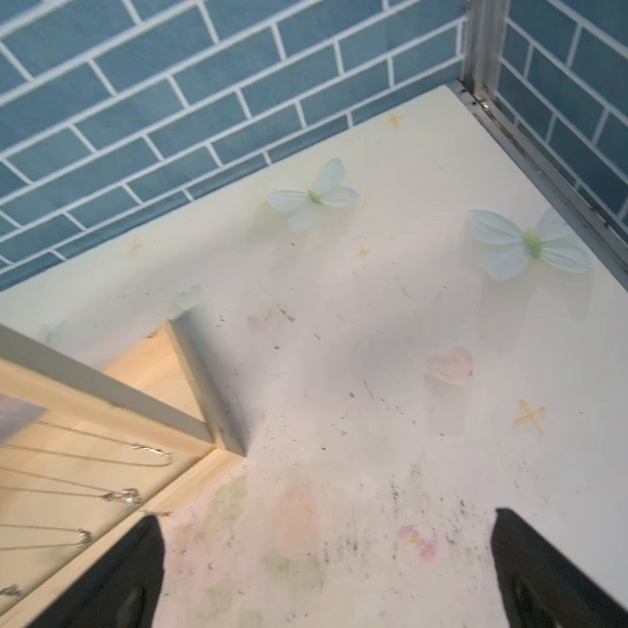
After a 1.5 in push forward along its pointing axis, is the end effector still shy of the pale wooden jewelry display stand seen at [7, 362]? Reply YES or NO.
YES
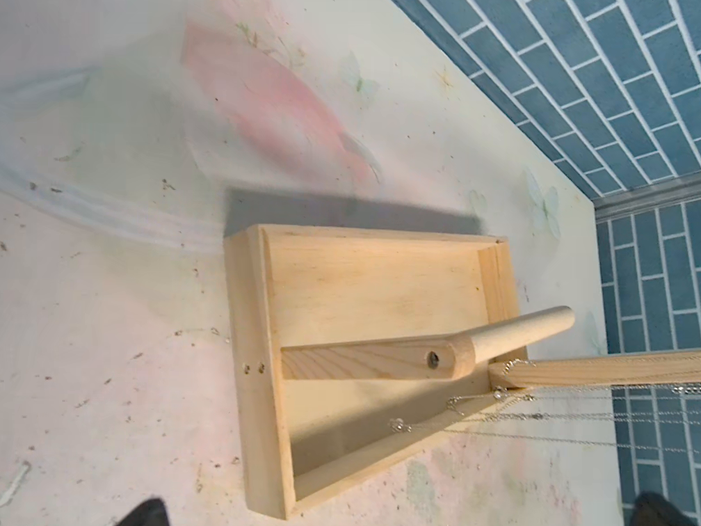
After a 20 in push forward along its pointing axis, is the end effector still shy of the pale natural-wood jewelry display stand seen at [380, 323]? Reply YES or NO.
NO
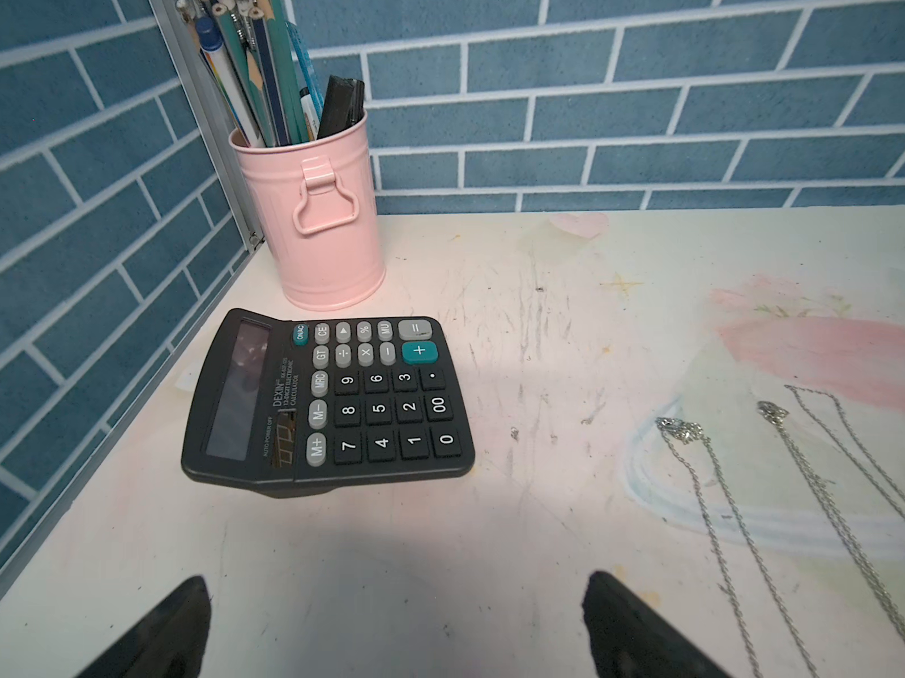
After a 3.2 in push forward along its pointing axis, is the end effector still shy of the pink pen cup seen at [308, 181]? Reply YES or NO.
YES
